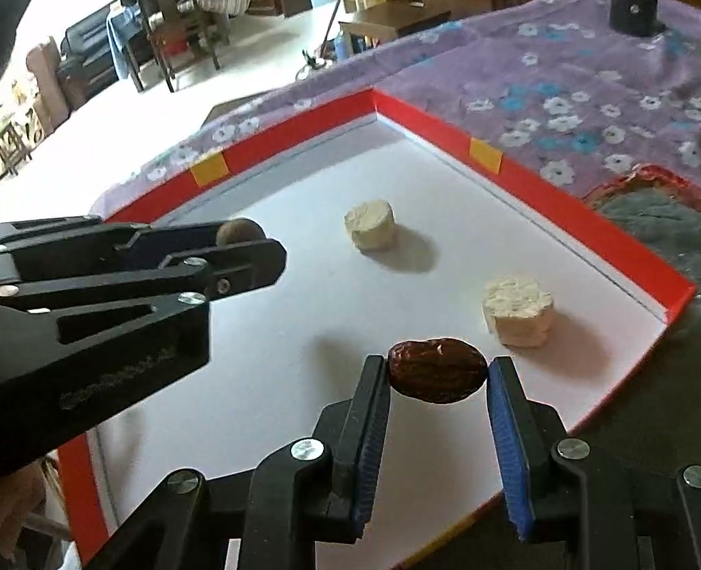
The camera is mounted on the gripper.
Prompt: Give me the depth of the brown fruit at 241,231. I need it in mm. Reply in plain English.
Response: The z-distance from the camera to the brown fruit at 241,231 is 163 millimetres.

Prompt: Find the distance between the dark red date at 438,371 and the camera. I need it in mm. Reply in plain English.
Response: The dark red date at 438,371 is at a depth of 114 millimetres.

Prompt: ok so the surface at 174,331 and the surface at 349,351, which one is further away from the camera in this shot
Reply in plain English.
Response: Of the surface at 174,331 and the surface at 349,351, the more remote from the camera is the surface at 349,351.

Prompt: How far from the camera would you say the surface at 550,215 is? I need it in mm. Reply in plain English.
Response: Along the camera's viewing axis, the surface at 550,215 is 187 millimetres out.

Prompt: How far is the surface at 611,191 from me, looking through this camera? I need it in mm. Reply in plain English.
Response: From the lens, the surface at 611,191 is about 200 millimetres away.

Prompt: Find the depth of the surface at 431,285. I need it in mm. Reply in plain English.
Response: The photo places the surface at 431,285 at a depth of 187 millimetres.

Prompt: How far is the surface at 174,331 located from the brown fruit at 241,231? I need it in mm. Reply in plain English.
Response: In the real scene, the surface at 174,331 and the brown fruit at 241,231 are separated by 79 millimetres, point to point.

